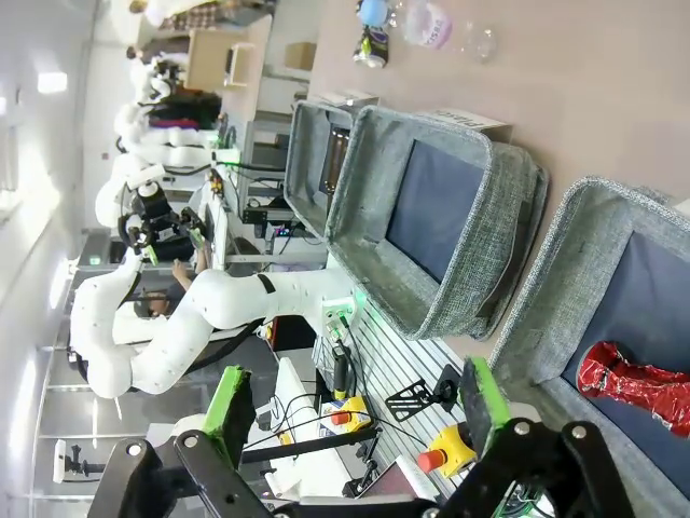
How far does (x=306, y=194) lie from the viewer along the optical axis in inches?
34.16

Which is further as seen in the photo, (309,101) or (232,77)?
(232,77)

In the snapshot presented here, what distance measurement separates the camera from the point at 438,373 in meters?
0.73

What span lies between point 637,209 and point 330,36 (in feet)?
2.58

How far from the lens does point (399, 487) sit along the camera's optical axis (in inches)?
28.66

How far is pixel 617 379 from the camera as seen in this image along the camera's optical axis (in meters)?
0.25

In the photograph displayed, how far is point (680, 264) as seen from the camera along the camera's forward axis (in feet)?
0.77

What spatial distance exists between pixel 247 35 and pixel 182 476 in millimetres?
2528

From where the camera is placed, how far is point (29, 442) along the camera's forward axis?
2.15m

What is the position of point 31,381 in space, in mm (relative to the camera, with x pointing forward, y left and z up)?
(2447, 2647, -970)

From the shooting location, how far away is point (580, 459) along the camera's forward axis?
0.272 ft

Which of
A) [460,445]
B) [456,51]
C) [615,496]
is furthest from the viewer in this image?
[460,445]

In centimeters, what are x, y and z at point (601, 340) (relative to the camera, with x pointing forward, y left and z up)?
(30.5, -23.7, -6.8)

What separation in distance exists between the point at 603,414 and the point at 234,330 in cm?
84.2

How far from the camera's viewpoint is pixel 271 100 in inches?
119.12

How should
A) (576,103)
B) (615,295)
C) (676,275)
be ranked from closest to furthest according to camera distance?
(676,275), (615,295), (576,103)

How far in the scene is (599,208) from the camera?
0.943 ft

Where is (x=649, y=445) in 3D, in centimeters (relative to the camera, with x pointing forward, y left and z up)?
(24.6, -27.0, -15.8)

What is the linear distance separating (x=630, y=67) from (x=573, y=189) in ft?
0.51

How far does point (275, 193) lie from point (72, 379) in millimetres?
2471

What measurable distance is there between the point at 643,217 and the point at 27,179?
3.84m

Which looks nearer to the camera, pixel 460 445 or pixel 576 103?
pixel 576 103

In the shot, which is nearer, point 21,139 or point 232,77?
point 232,77
